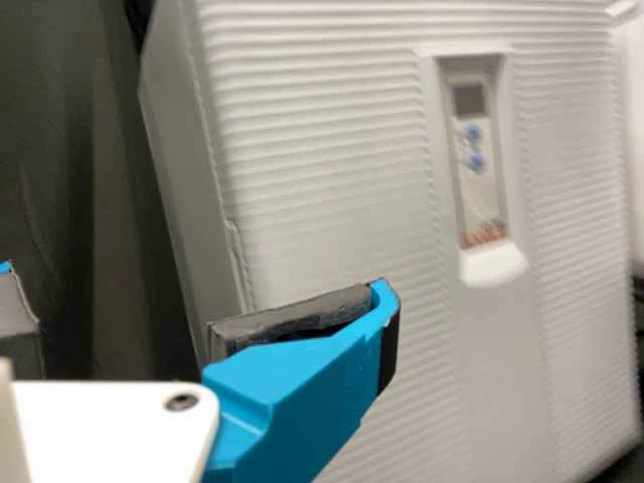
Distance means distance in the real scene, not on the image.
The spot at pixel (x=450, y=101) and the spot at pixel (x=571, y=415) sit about 25cm from each other.
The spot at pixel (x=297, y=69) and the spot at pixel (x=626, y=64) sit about 26cm from each other.
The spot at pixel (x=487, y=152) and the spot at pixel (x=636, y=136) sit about 14cm from each other.
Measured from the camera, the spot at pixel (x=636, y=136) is 34cm away.
